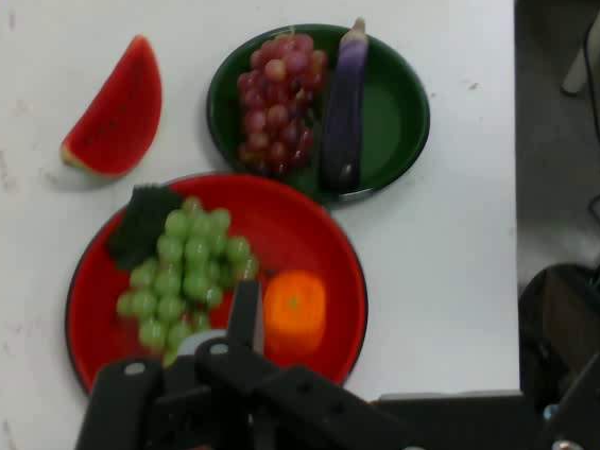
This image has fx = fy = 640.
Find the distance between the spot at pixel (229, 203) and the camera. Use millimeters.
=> I'd estimate 584 millimeters.
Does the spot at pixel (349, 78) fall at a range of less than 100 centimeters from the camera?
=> yes
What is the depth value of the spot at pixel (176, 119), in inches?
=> Somewhere near 25.6 inches.
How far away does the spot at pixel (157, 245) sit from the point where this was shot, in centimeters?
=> I'd estimate 52.8 centimeters.
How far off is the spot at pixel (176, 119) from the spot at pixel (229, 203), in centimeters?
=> That's roughly 12.6 centimeters.
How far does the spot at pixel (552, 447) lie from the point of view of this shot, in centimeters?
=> Approximately 9.5 centimeters.
